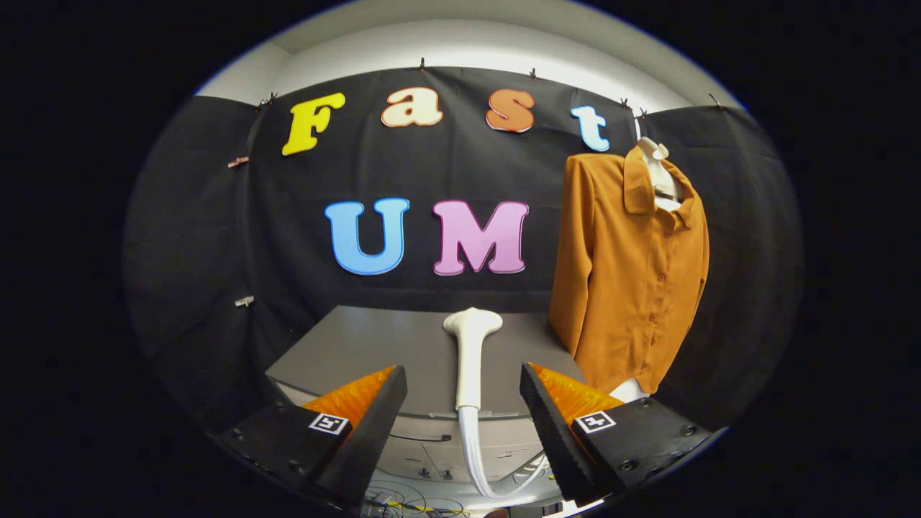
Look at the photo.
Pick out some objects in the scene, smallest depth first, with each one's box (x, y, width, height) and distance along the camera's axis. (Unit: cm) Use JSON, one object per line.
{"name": "brown button-up shirt", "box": [549, 147, 160, 247], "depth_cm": 36.8}
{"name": "white garment steamer head", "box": [443, 307, 60, 39], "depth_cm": 44.7}
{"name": "cream letter a", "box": [381, 87, 62, 40], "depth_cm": 70.2}
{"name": "blue letter U", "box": [325, 198, 84, 78], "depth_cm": 76.4}
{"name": "pink letter M", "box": [433, 201, 96, 75], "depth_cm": 86.0}

